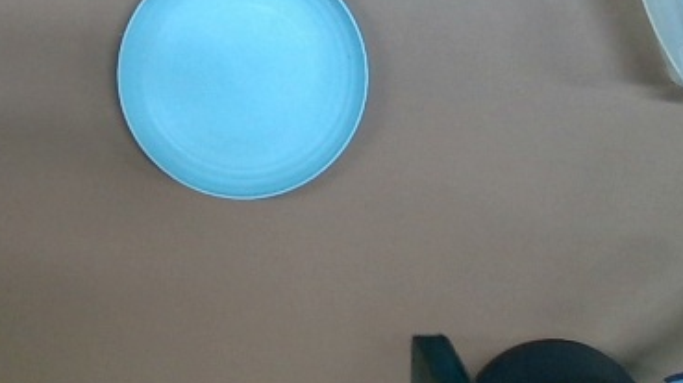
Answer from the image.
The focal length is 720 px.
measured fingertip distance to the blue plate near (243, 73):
43.1cm
